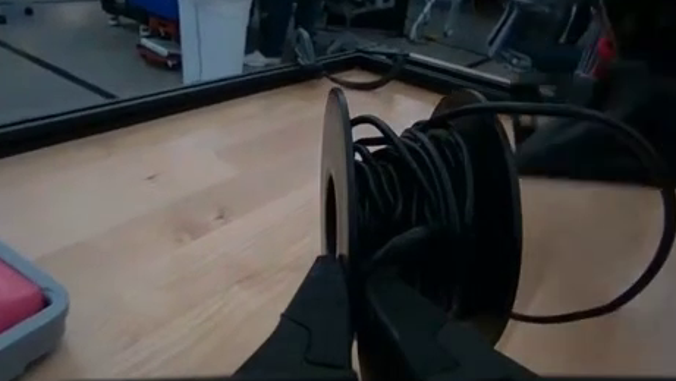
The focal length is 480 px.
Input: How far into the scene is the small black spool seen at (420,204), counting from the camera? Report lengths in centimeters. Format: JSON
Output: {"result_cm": 12.0}
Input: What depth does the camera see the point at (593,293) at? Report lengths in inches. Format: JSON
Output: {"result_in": 11.7}
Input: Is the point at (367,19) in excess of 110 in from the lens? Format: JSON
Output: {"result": true}
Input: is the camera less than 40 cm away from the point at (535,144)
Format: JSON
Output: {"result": true}
